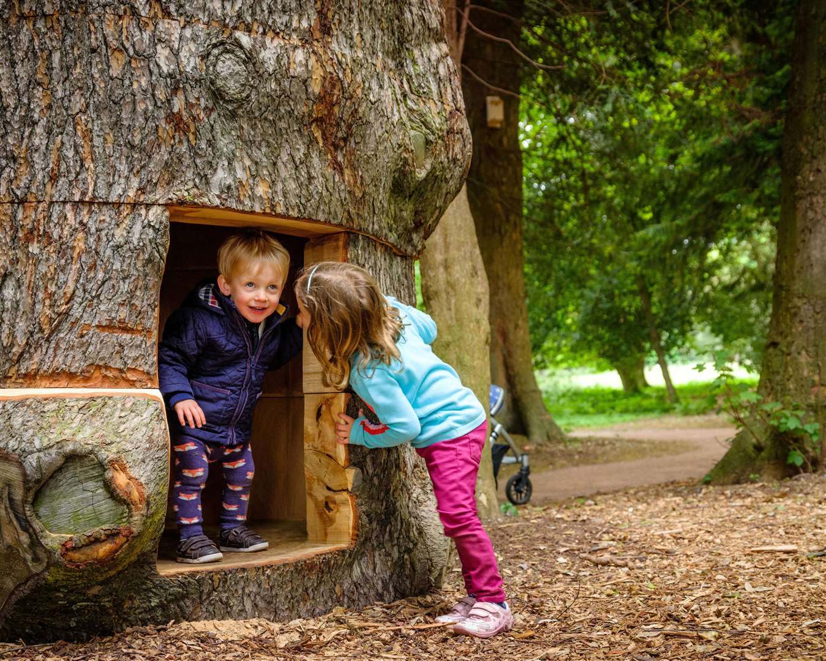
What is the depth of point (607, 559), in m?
4.89
